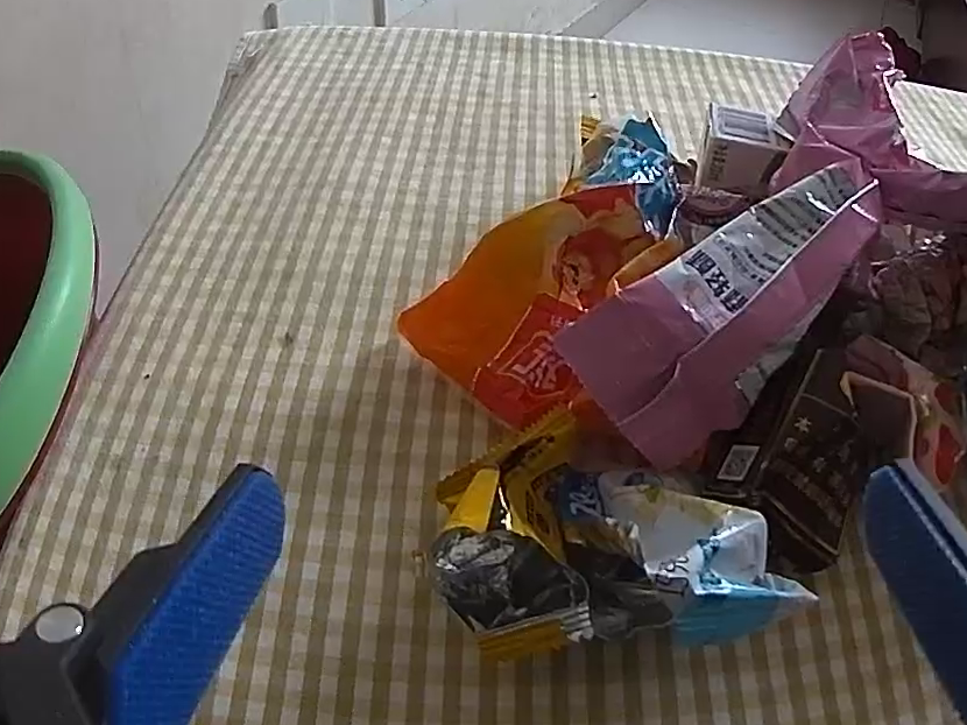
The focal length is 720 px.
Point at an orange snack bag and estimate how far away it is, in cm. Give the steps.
Location: (487, 326)
Edge pixels: (458, 383), (640, 214)
Size in the image = √((640 − 458)² + (383 − 214)²) = 248 px
Actual size ≈ 8.8 cm
Distance = focal length × actual size / size in the image = 720 × 8.8 / 248 = 25.5 cm
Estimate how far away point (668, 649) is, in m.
0.190
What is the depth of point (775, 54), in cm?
161.0
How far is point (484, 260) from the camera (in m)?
0.254
